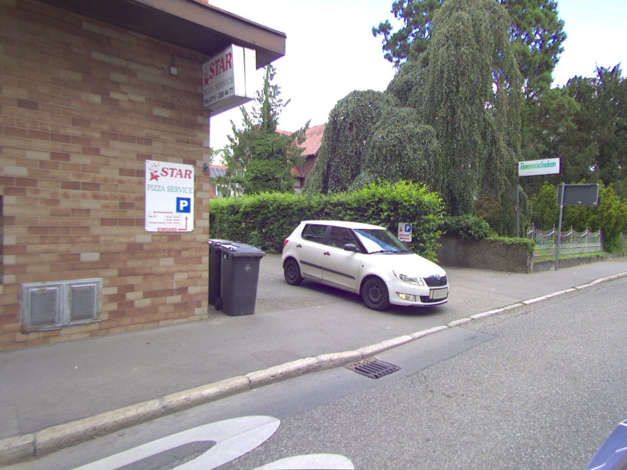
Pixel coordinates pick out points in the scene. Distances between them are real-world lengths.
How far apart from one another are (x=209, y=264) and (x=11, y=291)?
89.0 inches

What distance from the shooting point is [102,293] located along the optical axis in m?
4.81

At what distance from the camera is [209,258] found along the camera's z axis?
666cm

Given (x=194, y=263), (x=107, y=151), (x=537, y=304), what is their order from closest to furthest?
(x=107, y=151)
(x=194, y=263)
(x=537, y=304)

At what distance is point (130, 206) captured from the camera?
498cm

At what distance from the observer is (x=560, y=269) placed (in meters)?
14.4

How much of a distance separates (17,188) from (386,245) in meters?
6.15

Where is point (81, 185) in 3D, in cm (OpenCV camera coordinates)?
(-274, -57, 464)

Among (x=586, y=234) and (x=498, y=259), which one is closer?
(x=498, y=259)

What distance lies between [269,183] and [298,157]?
10.7 feet

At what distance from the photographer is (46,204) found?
443 cm

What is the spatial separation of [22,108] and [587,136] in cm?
3161

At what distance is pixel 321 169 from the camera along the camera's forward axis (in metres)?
13.8

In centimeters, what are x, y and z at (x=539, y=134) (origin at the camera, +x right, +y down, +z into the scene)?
(1841, -790, 3134)

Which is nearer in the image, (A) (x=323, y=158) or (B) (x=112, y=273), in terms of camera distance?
(B) (x=112, y=273)

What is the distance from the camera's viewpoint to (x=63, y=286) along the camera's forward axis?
4542mm

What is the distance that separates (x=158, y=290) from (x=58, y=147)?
202 cm

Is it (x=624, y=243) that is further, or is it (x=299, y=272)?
(x=624, y=243)

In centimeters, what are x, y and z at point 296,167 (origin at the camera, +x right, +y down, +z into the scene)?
(-165, -642, 3822)

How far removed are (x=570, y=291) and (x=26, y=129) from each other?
11.6 m

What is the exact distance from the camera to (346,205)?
12.0 m

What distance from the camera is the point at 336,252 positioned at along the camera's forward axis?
7.80 metres

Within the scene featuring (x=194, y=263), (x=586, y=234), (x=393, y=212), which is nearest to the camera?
(x=194, y=263)
